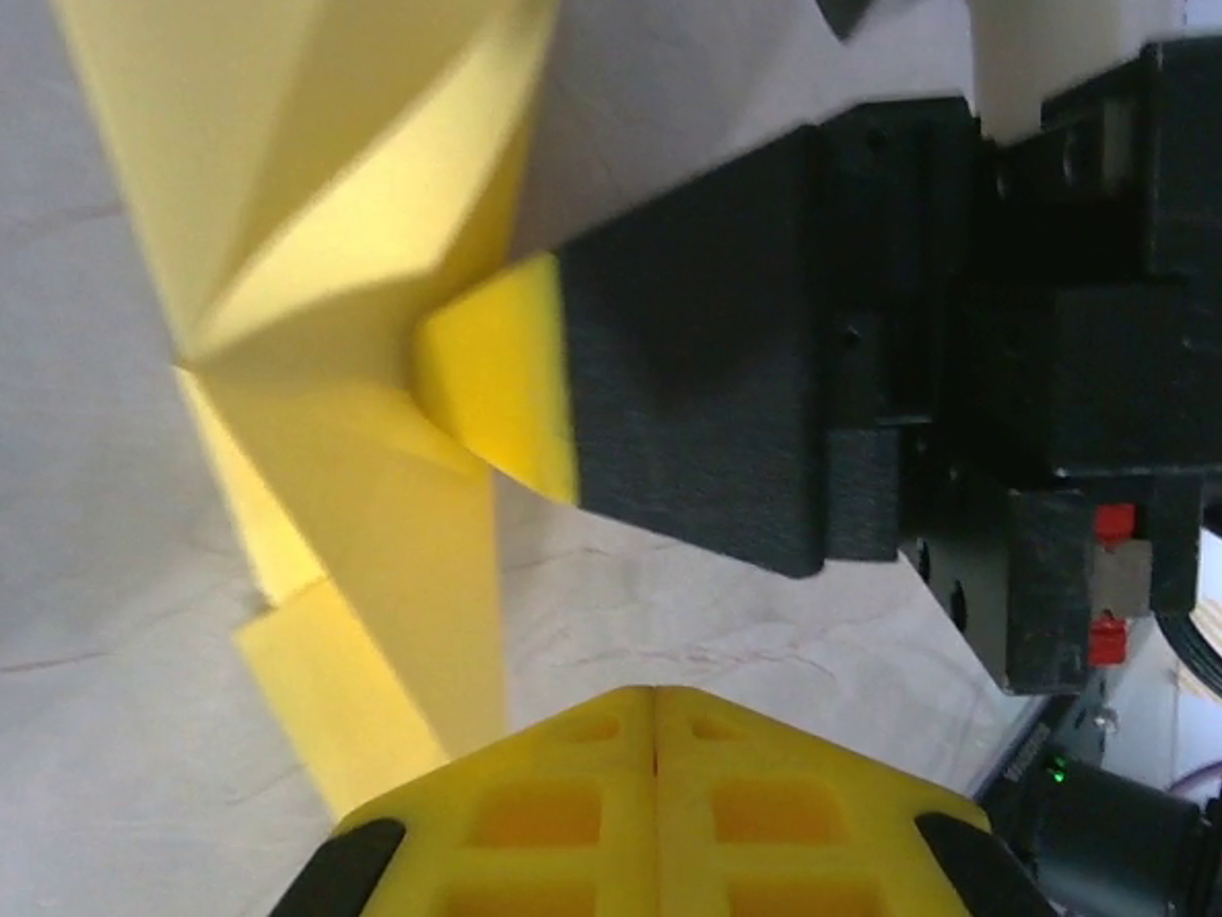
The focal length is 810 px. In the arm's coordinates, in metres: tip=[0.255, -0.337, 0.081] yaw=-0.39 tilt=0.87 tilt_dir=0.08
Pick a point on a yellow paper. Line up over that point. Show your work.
Yellow paper: at (314, 97)
Spot straight below the gripper: (397, 619)
Offset right in the picture: about -0.012 m
Offset up in the picture: about 0.079 m
Picture right, in the arm's axes = (cos(yaw), sin(yaw)) = (cos(-0.39), sin(-0.39)) = (0.925, -0.380)
Picture up, in the arm's axes = (-sin(yaw), cos(yaw)) = (0.380, 0.925)
Move = offset right * picture right + offset up * picture up = -0.012 * (0.925, -0.380) + 0.079 * (0.380, 0.925) = (0.019, 0.078) m
New position = tip + move = (0.255, -0.337) + (0.019, 0.078) = (0.274, -0.259) m
Distance to move = sqrt(0.019^2 + 0.078^2) = 0.080 m
Lined up to begin with (within 0.02 m)? 0.080 >= 0.02, so no
